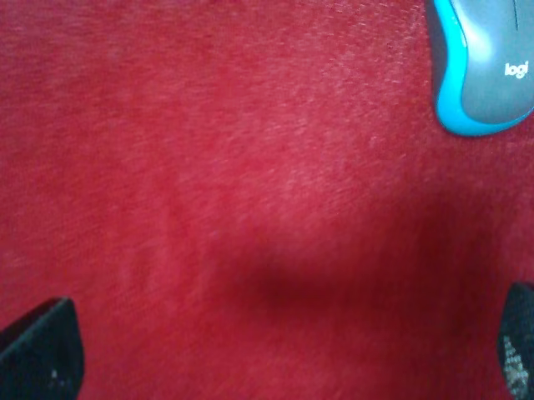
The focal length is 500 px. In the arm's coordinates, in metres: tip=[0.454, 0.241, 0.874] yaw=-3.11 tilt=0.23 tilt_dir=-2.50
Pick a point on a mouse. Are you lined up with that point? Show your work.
Mouse: pixel (481, 39)
Where the gripper would land: (225, 191)
Offset right in the picture ≈ 0.108 m
Offset up in the picture ≈ 0.070 m
Picture right, in the arm's axes = (cos(yaw), sin(yaw)) = (cos(-3.11), sin(-3.11)) = (-1.000, -0.032)
Picture up, in the arm's axes = (-sin(yaw), cos(yaw)) = (0.032, -1.000)
Move = offset right × picture right + offset up × picture up = 0.108 × (-1.000, -0.032) + 0.070 × (0.032, -1.000) = (-0.106, -0.073) m
New position = tip + move = (0.454, 0.241) + (-0.106, -0.073) = (0.348, 0.168) m
Length of the move = √((-0.106)² + (-0.073)²) = 0.129 m
Lined up (within 0.02 m)? 0.129 ≥ 0.02, so no
